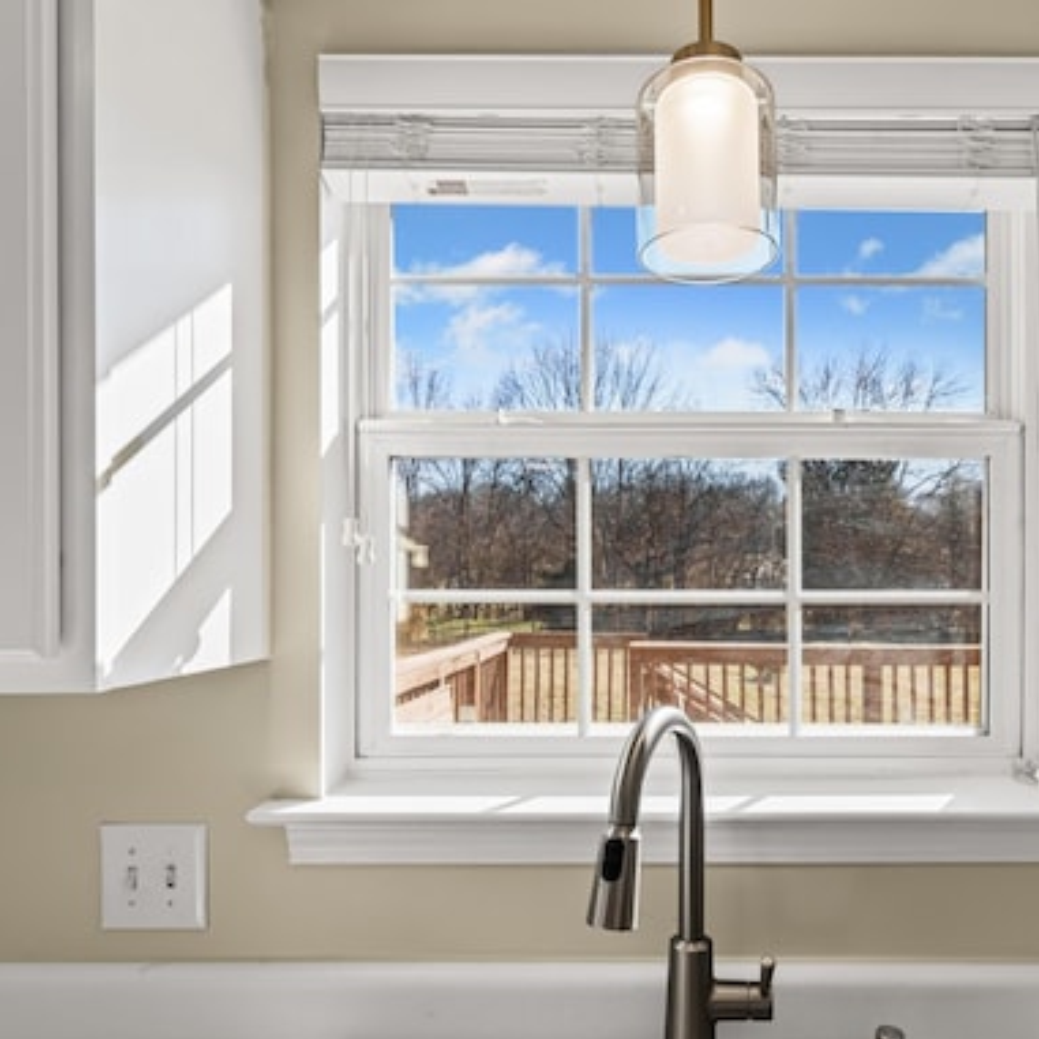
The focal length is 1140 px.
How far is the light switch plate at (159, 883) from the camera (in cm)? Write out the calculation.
Opposite edges: (100, 877), (207, 877)
Real span ≈ 12.7 cm
Span in the image = 207 − 100 = 107 px
Depth = focal length × real span ÷ span in the image = 1140 × 12.7 ÷ 107 = 135.3 cm
